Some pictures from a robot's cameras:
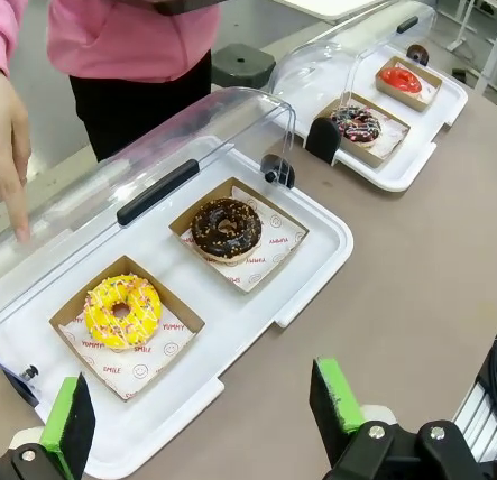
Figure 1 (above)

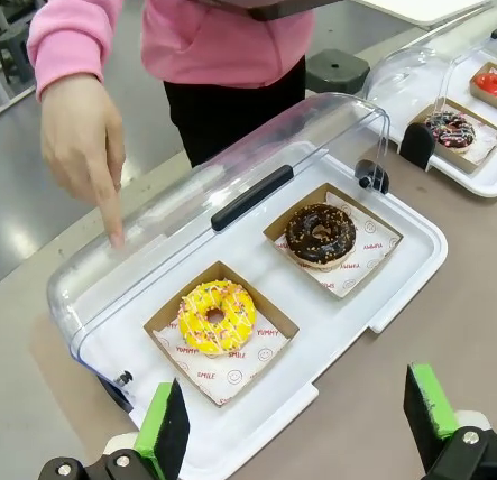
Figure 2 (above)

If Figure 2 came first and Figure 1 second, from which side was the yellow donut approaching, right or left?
right

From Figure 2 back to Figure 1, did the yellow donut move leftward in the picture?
yes

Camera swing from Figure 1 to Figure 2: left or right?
left

